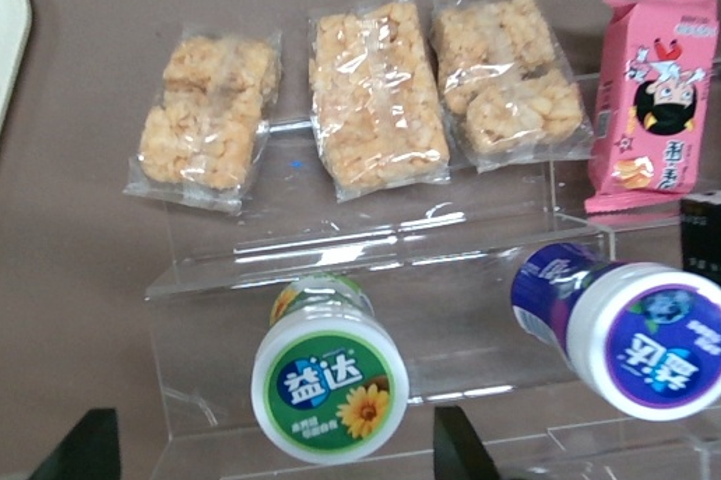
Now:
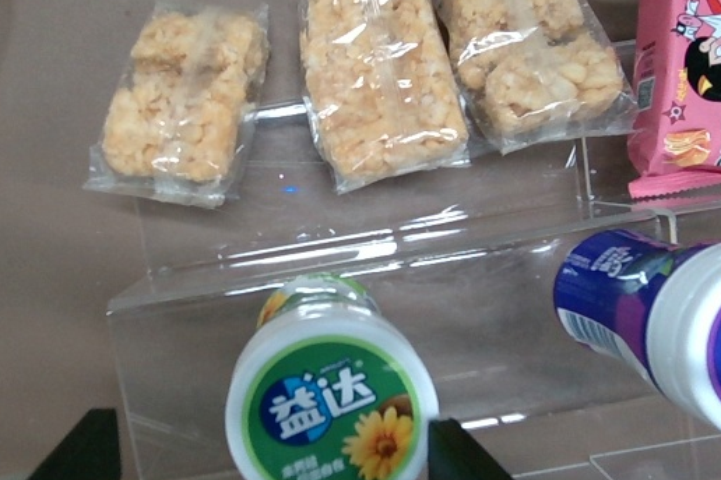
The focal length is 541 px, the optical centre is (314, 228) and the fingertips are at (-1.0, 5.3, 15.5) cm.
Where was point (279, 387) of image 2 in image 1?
[292, 367]
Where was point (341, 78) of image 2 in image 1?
[343, 102]
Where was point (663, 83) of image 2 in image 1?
[615, 117]
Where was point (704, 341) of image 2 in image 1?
[603, 339]
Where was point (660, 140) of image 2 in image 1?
[610, 166]
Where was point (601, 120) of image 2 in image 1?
[564, 146]
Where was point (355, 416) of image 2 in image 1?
[347, 389]
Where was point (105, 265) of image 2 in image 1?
[135, 254]
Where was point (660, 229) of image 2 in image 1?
[602, 243]
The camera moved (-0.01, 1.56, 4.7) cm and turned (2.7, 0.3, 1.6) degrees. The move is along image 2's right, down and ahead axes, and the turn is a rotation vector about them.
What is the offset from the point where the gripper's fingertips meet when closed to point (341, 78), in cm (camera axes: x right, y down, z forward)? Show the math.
Match in image 1: (343, 102)
Lens distortion: small
Corrected for the turn = (343, 102) rotated by (-2.7, -0.3, -1.6) degrees = (337, 128)
Shift in y = 128 − 78 = 50 px
Pixels from centre = 128 − 228 = -100 px
Depth = (focal length × move down − pixels from centre × move ahead) ÷ shift = (541 × 1.56 − (-100) × 4.7) ÷ 50 = (843.96 − (-470)) ÷ 50 = 1313.96 ÷ 50 = 26.3 cm
Right of the camera = (x − centre x) × depth ÷ focal length = (341 − 314) × 26.3 ÷ 541 = 1.3 cm
Down from the camera = (y − centre y) × depth ÷ focal length = (78 − 228) × 26.3 ÷ 541 = -7.3 cm
From the fingertips = (right, down, depth) − fingertips = (1.3, -7.3, 26.3) − (-1.0, 5.3, 15.5) = (2.3, -12.6, 10.8) cm
Would the fingertips close on that exact spot? no
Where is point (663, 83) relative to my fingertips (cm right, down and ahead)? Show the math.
Match in image 1: (615, 117)
Lens distortion: small
Corrected for the turn = (615, 117) rotated by (-2.7, -0.3, -1.6) degrees = (606, 135)
Shift in x = 606 − 663 = -57 px
Pixels from centre = 606 − 314 = 292 px
Depth = (focal length × move right − pixels from centre × move ahead) ÷ shift = (541 × (-0.01) − 292 × 4.7) ÷ (-57) = (-5.41 − 1372.4) ÷ (-57) = -1377.81 ÷ (-57) = 24.2 cm
Right of the camera ≈ 15.8 cm
Down from the camera ≈ -6.6 cm
From the fingertips = (right, down, depth) − fingertips = (15.8, -6.6, 24.2) − (-1.0, 5.3, 15.5) = (16.8, -11.9, 8.7) cm
Would the fingertips close on that exact spot? no
